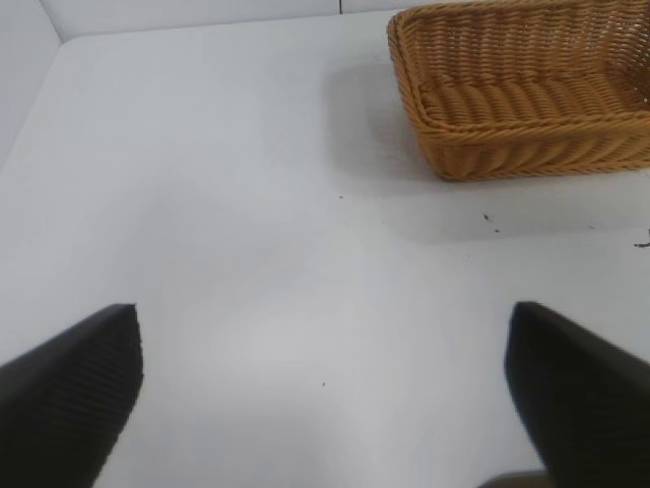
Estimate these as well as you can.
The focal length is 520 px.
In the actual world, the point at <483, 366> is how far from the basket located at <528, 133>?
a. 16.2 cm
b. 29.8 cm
a
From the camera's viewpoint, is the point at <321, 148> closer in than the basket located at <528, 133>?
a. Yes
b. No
b
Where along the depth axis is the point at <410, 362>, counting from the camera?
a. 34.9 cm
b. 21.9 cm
a
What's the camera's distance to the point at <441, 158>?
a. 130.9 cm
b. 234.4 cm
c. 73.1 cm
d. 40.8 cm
d
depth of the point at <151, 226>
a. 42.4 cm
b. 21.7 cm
a
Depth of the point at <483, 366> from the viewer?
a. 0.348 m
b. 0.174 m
a
